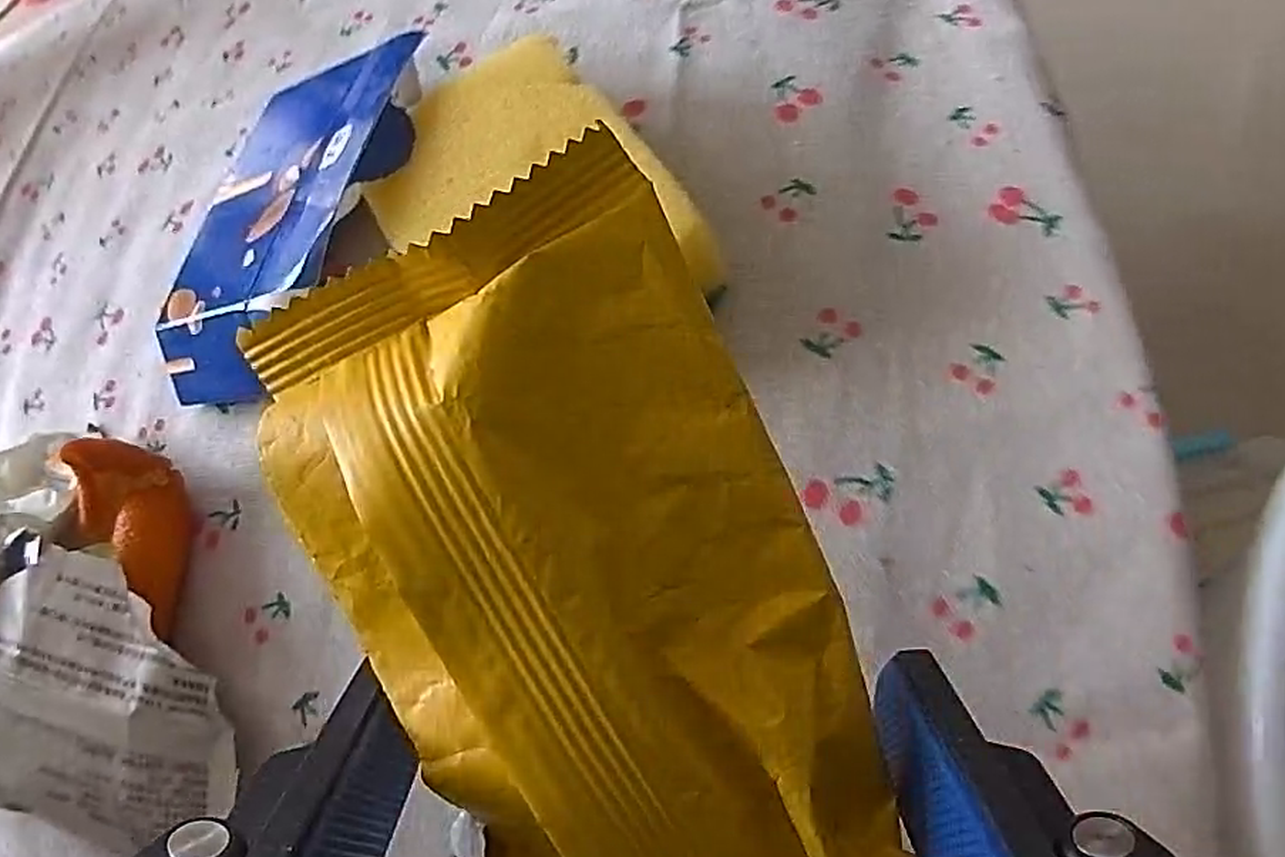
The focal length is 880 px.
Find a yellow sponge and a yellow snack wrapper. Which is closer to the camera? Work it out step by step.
Yellow sponge: at (507, 113), depth ≈ 19.7 cm
Yellow snack wrapper: at (515, 447), depth ≈ 9.1 cm
Comparison: 9.1 < 19.7
Answer: yellow snack wrapper
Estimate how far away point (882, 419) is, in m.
0.182
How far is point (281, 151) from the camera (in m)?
0.222
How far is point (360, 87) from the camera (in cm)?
21.3
